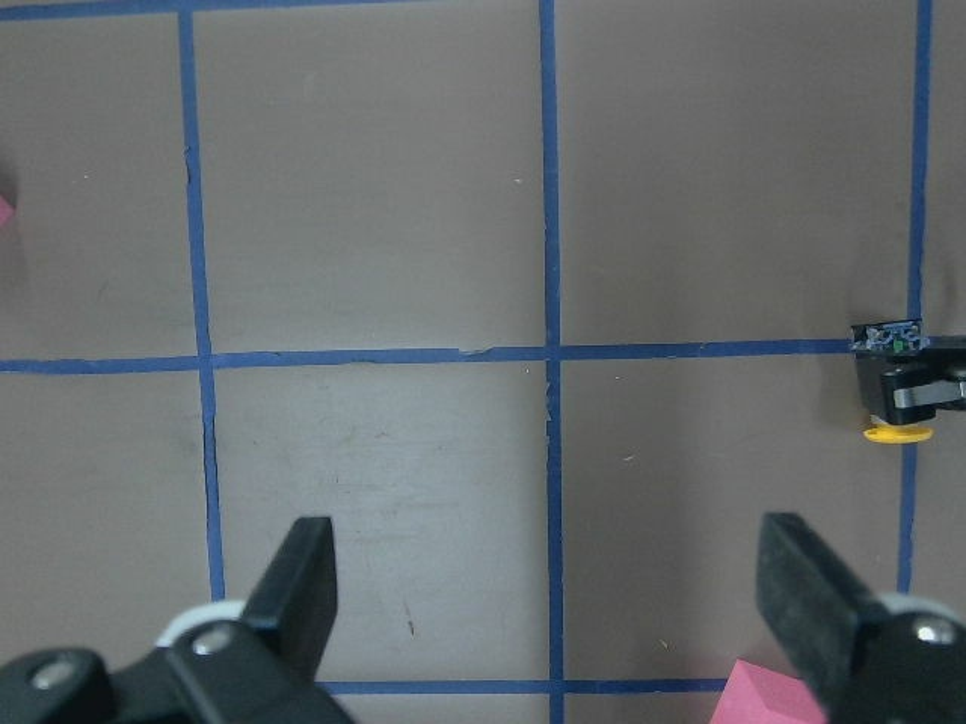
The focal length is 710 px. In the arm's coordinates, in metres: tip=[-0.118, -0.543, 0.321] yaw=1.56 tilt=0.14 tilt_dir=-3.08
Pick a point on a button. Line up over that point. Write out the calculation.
Button: at (898, 435)
Where the gripper would land: (528, 382)
Offset right in the picture: about 0.237 m
Offset up in the picture: about -0.035 m
Picture right, in the arm's axes = (cos(yaw), sin(yaw)) = (cos(1.56), sin(1.56)) = (0.011, 1.000)
Picture up, in the arm's axes = (-sin(yaw), cos(yaw)) = (-1.000, 0.011)
Move = offset right * picture right + offset up * picture up = 0.237 * (0.011, 1.000) + (-0.035) * (-1.000, 0.011) = (0.038, 0.237) m
Goal = tip + move = (-0.118, -0.543) + (0.038, 0.237) = (-0.080, -0.306) m
Distance to move = sqrt(0.038^2 + 0.237^2) = 0.240 m
Lined up to begin with (within 0.02 m)? 0.240 >= 0.02, so no
